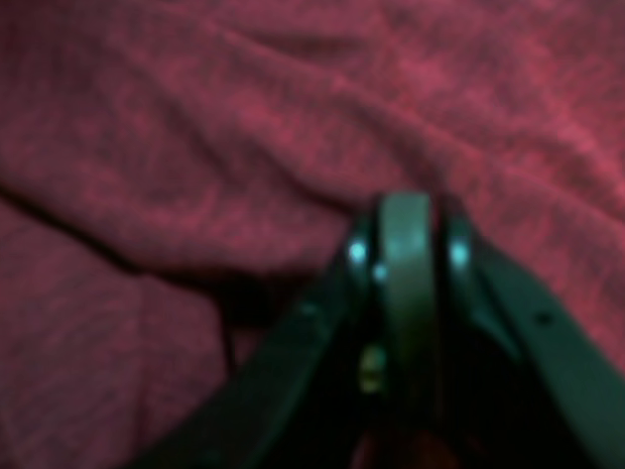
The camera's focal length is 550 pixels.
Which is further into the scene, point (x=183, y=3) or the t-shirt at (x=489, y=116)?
Point (x=183, y=3)

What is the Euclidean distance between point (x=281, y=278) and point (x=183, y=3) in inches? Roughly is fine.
Approximately 3 in

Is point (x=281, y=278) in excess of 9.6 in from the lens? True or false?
False

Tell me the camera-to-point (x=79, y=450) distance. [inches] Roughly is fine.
Approximately 5 in

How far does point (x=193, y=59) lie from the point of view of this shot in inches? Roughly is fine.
Approximately 6 in

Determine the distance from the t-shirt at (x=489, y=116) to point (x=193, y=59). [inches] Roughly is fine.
Approximately 3 in

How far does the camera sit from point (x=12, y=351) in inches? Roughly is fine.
Approximately 5 in

